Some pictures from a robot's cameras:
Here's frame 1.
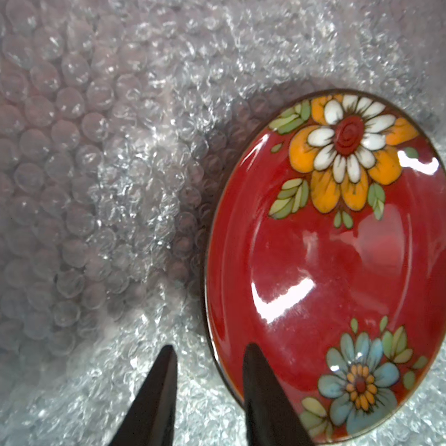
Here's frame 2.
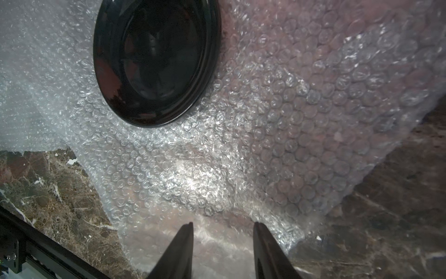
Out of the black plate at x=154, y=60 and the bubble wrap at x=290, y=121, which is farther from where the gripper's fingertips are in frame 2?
The black plate
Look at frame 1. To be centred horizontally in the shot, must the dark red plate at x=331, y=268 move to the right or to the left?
Left
